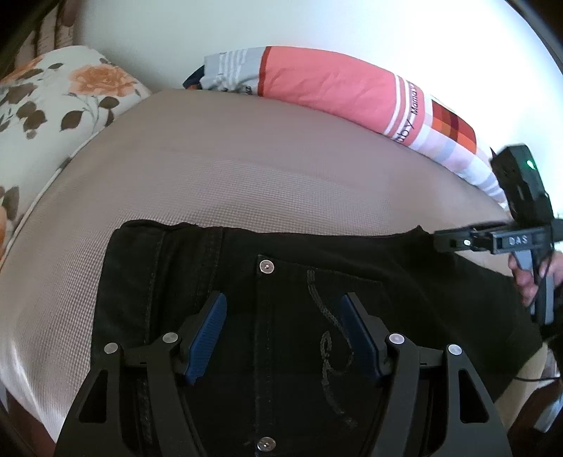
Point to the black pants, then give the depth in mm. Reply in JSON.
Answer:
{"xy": [387, 281], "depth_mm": 162}

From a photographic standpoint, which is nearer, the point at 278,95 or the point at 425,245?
the point at 425,245

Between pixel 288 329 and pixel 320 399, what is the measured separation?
0.164 feet

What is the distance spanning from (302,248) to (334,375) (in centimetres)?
9.3

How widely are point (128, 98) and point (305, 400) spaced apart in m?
0.55

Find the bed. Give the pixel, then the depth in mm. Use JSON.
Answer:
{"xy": [246, 176], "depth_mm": 238}

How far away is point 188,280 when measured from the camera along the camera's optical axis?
4.99 inches

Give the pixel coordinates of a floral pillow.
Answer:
(53, 116)

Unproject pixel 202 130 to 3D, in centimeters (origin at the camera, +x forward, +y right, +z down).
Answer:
(28.2, -12.1, -16.2)

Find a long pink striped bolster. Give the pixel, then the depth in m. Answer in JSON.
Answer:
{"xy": [334, 84], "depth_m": 0.359}

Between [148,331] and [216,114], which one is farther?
[216,114]

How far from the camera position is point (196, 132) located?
0.910 ft

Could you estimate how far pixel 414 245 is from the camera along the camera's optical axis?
0.19 m

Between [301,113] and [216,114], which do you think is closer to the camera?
[216,114]

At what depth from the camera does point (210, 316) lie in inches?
3.50

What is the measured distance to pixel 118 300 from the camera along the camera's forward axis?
4.10 inches

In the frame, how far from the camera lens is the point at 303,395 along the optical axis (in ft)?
0.34

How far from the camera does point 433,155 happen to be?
0.42m

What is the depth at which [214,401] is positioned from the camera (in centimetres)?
9.1

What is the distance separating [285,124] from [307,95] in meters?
0.13

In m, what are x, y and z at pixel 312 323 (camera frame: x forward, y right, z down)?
(0.131, 0.019, 0.054)
